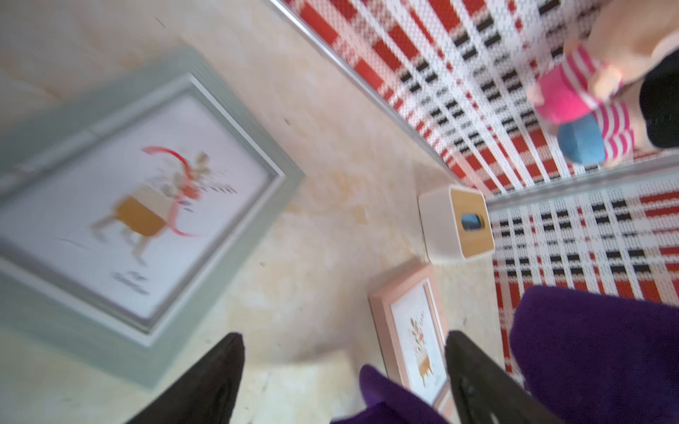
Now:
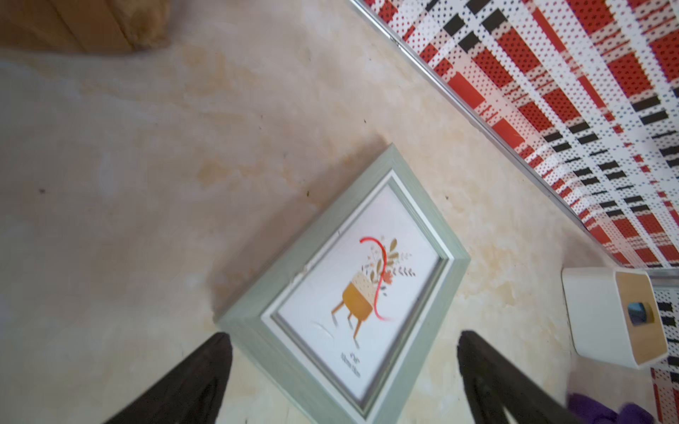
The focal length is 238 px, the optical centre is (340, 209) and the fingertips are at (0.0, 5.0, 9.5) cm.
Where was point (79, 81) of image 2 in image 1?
out of view
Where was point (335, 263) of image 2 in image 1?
[95, 171]
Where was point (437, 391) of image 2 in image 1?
[273, 303]
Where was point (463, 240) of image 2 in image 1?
[306, 163]
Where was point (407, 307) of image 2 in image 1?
[222, 223]
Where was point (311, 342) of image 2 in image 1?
[50, 262]
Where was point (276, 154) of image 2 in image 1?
out of view
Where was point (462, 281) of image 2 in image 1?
[296, 198]
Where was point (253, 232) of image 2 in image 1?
out of view
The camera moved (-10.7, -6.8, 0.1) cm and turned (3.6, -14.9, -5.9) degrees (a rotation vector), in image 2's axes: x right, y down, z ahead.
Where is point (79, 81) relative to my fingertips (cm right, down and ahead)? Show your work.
In image 1: out of view, so can't triangulate
Depth ≈ 13.9 cm
Right of the camera ≈ -15.4 cm
Down from the camera ≈ -7.0 cm
Offset = (right, down, depth) - fingertips = (-15.4, -7.0, 13.9) - (0.0, 5.0, 9.5) = (-15.4, -12.0, 4.4) cm
Between the fingers? no
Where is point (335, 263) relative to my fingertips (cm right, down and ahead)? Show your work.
In image 1: (95, 171)
Lens distortion: small
Without the rotation = (95, 171) rotated by (-3.6, 14.9, 5.9) degrees = (202, 175)
Parallax in x = 202 - 335 = -133 px
Pixels from centre = 202 - 340 = -138 px
Depth = (focal length * move right - pixels from centre * move ahead) / parallax = (238 * (-10.7) - (-138) * 0.1) / (-133) = (-2546.6 - (-13.8)) / (-133) = -2532.8 / (-133) = 19.0 cm
Right of the camera ≈ -0.5 cm
Down from the camera ≈ 4.1 cm
Offset = (right, down, depth) - fingertips = (-0.5, 4.1, 19.0) - (0.0, 5.0, 9.5) = (-0.5, -0.9, 9.5) cm
Between the fingers? no
